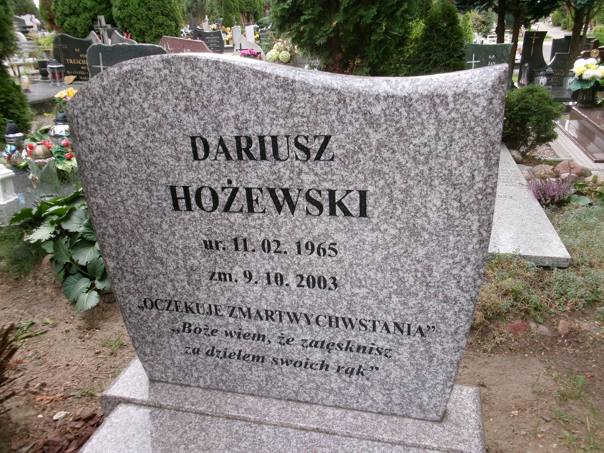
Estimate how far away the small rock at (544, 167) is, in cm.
332.0
